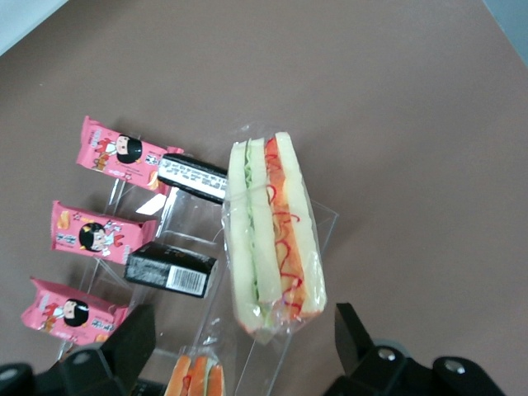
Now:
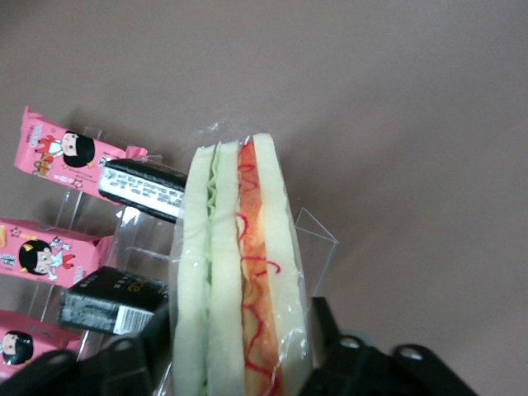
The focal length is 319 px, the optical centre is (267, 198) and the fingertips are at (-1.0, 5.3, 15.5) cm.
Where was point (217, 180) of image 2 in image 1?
[251, 164]
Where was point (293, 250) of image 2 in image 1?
[307, 208]
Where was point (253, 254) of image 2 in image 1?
[280, 211]
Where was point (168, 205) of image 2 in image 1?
[210, 187]
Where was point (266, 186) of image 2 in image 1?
[287, 167]
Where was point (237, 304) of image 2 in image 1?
[272, 239]
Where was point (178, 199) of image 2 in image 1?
[217, 182]
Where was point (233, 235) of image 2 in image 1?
[265, 199]
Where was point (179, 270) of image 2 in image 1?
[231, 220]
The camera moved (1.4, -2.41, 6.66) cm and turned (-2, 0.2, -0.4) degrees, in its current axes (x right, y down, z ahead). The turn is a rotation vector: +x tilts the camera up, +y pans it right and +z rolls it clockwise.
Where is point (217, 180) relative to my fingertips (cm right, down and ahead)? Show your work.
Same point in image 1: (251, 164)
Lens distortion: small
Without the rotation = (251, 164) rotated by (2, -0.2, 0.4) degrees = (250, 153)
Disparity in x = 250 - 217 = 33 px
Pixels from centre = 250 - 267 = -17 px
Depth = (focal length · move right - pixels from centre · move ahead) / disparity = (319 · 1.4 - (-17) · 6.66) / 33 = (446.6 - (-113.22)) / 33 = 559.82 / 33 = 17.0 cm
Right of the camera = (x - centre x) · depth / focal length = (217 - 267) · 17.0 / 319 = -2.7 cm
Down from the camera = (y - centre y) · depth / focal length = (180 - 198) · 17.0 / 319 = -1.0 cm
Offset = (right, down, depth) - fingertips = (-2.7, -1.0, 17.0) - (-1.0, 5.3, 15.5) = (-1.7, -6.3, 1.5) cm
Between the fingers? no
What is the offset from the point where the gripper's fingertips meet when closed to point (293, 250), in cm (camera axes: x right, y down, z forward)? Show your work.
Same point in image 1: (307, 208)
Lens distortion: small
Without the rotation = (307, 208) rotated by (2, -0.2, 0.4) degrees = (306, 197)
Disparity in y = 197 - 250 = -53 px
Pixels from centre = 197 - 198 = -1 px
Depth = (focal length · move down - pixels from centre · move ahead) / disparity = (319 · (-2.41) - (-1) · 6.66) / (-53) = (-768.79 - (-6.66)) / (-53) = -762.13 / (-53) = 14.4 cm
Right of the camera = (x - centre x) · depth / focal length = (293 - 267) · 14.4 / 319 = 1.2 cm
Down from the camera = (y - centre y) · depth / focal length = (250 - 198) · 14.4 / 319 = 2.3 cm
Offset = (right, down, depth) - fingertips = (1.2, 2.3, 14.4) - (-1.0, 5.3, 15.5) = (2.2, -3.0, -1.1) cm
Between the fingers? no
